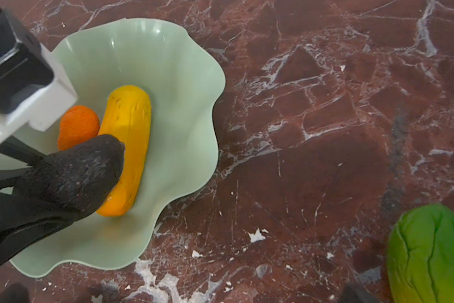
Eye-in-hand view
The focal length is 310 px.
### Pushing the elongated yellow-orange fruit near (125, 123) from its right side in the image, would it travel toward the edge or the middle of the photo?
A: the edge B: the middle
A

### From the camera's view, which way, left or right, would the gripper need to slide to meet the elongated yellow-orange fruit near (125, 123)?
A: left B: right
A

